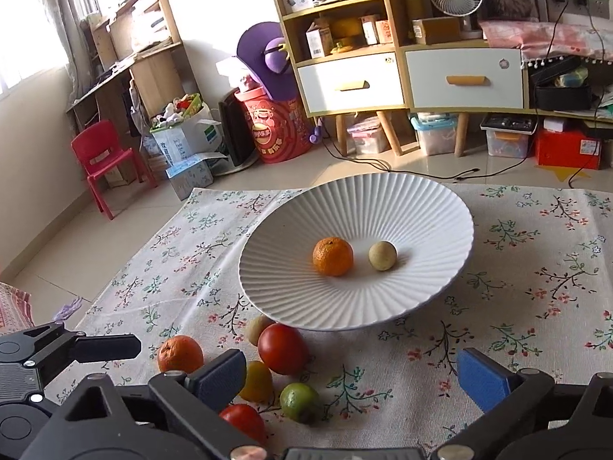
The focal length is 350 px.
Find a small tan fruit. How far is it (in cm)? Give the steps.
Position in the image: (382, 255)
Endpoints: (381, 241), (384, 271)
Span in pixels = √((384 − 381)² + (271 − 241)²) = 30 px
Physical span ≈ 2.6 cm
Distance from the camera = focal length × physical span ÷ span in pixels = 350 × 2.6 ÷ 30 = 30.3 cm
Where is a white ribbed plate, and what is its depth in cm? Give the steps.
Position in the image: (429, 213)
Endpoints: (240, 281), (473, 223)
Span in pixels = √((473 − 240)² + (281 − 223)²) = 240 px
Physical span ≈ 19.9 cm
Distance from the camera = focal length × physical span ÷ span in pixels = 350 × 19.9 ÷ 240 = 29.0 cm
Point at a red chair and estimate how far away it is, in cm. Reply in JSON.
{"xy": [102, 162], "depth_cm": 154.7}
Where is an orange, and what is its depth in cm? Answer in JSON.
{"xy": [180, 354], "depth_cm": 25.5}
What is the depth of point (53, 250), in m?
1.501
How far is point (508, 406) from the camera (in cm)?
7.2
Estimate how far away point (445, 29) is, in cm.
84.6
